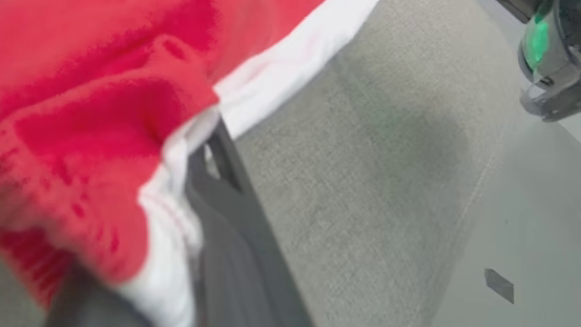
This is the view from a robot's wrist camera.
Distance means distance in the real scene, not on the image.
distance from the point at 422,78 to the point at 389,141 = 77 mm
direct distance the point at 338,99–the point at 441,59 = 131 mm
the point at 441,59 vs the point at 414,315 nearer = The point at 414,315
